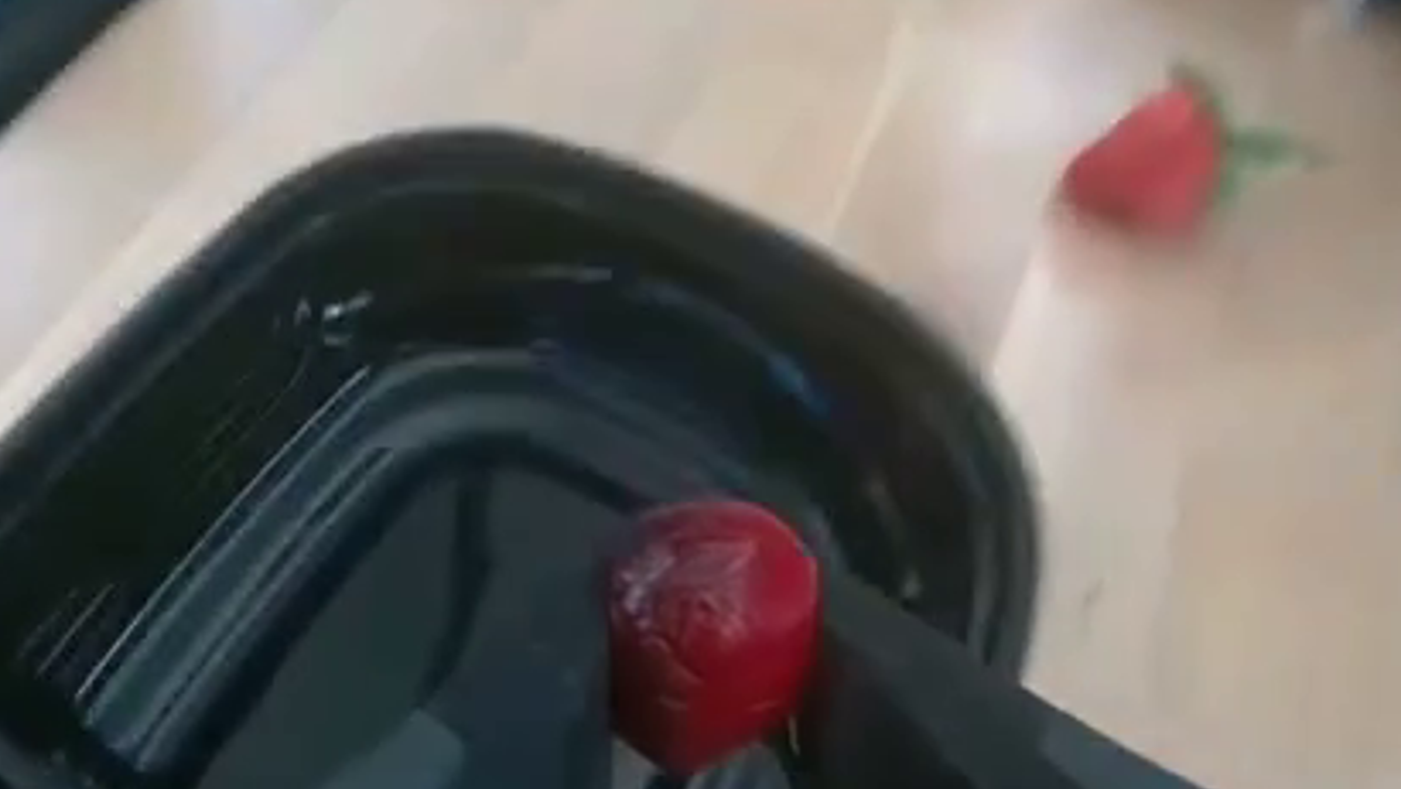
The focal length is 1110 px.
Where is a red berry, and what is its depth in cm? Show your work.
Position in the image: (709, 575)
Endpoints: (712, 503), (712, 763)
Span in the image = 763 - 503 = 260 px
True span ≈ 2.1 cm
Depth = focal length · true span / span in the image = 1110 · 2.1 / 260 = 9.0 cm
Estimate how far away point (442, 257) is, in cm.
21.1
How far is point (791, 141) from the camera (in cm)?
28.5
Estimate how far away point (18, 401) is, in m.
0.23
